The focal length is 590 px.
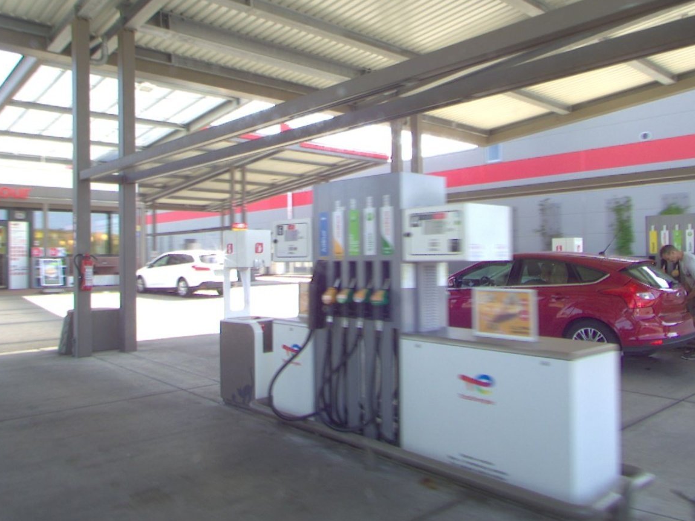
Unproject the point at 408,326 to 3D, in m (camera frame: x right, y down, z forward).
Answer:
(0.42, 0.44, 4.23)

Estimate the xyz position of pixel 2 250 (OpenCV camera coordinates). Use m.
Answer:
(-14.61, -0.40, 23.80)

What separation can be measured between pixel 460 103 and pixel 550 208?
28.9 meters

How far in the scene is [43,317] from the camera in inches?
516

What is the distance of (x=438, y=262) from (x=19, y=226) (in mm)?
20632

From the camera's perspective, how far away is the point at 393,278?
427 cm

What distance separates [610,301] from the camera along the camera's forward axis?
7.73m

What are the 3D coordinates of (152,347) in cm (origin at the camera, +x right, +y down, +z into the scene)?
(-302, 130, 897)

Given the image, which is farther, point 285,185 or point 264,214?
point 264,214

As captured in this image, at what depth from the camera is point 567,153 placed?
31.3 m

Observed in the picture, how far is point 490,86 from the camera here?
169 inches

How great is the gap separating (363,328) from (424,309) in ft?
1.50

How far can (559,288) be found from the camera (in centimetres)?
815

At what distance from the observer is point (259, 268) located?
19.1 ft

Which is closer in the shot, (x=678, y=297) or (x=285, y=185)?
(x=678, y=297)

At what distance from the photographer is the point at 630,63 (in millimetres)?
3805

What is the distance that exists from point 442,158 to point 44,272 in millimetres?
24337

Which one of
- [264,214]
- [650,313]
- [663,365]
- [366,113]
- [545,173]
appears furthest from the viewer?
[264,214]

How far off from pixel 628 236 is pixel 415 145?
19408mm

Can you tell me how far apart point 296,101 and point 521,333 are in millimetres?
2404

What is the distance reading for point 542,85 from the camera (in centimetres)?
420

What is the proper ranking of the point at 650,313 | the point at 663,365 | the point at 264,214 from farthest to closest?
the point at 264,214, the point at 663,365, the point at 650,313
